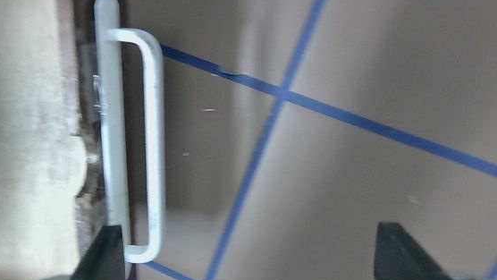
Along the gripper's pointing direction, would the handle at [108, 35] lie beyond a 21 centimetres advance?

No

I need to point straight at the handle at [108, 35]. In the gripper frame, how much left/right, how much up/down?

8.0 centimetres left, 7.6 centimetres up

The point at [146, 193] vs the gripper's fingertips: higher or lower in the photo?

Higher

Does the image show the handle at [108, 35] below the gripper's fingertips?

No

